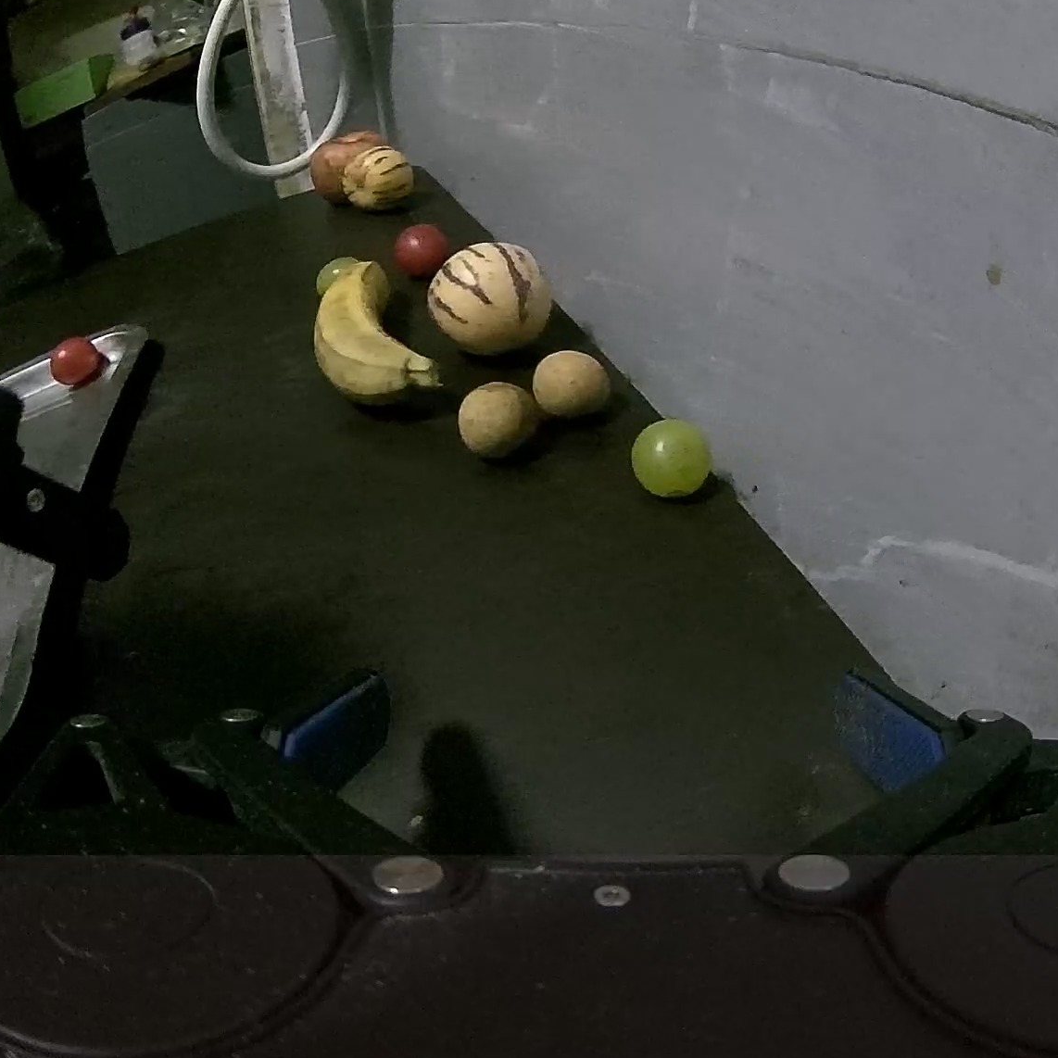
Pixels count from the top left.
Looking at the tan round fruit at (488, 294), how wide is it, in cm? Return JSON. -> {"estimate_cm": 4.9}
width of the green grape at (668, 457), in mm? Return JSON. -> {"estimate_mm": 26}
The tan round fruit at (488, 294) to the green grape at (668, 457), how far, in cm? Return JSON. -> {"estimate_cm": 11.1}
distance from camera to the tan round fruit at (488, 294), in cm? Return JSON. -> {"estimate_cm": 27.4}
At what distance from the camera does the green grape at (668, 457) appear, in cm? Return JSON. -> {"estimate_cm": 22.4}
